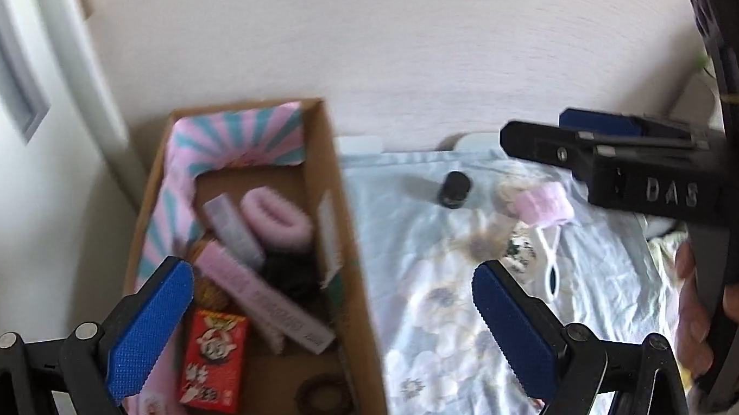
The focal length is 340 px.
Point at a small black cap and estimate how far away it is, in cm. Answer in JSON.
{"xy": [454, 189], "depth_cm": 35.9}
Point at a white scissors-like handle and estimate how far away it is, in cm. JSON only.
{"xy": [547, 267], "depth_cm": 28.6}
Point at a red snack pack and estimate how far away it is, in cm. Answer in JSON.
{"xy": [214, 361], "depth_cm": 21.9}
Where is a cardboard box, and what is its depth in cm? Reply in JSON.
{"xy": [358, 322], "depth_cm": 20.2}
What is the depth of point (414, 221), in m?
0.363
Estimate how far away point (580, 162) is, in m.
0.092
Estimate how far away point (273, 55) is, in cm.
30.8
